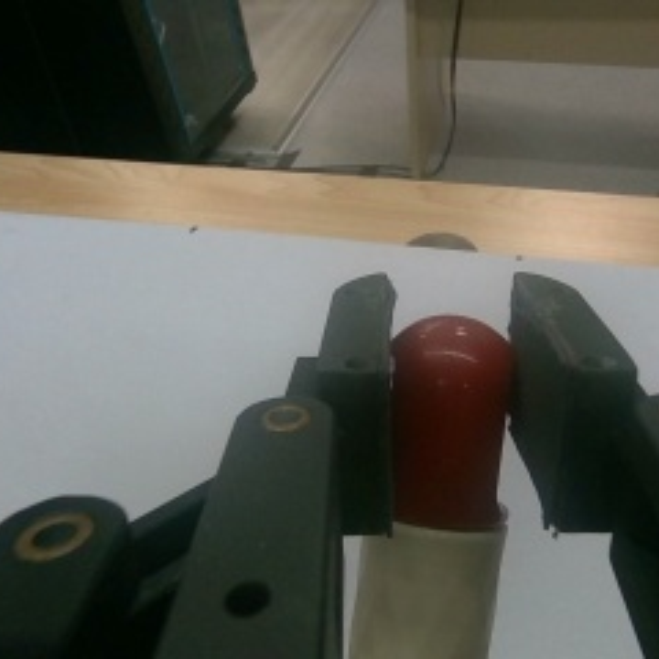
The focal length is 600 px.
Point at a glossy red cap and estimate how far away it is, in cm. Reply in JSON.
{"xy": [451, 352], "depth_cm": 9.2}
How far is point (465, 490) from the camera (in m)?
0.093
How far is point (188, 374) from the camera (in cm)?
28.7
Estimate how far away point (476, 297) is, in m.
0.317
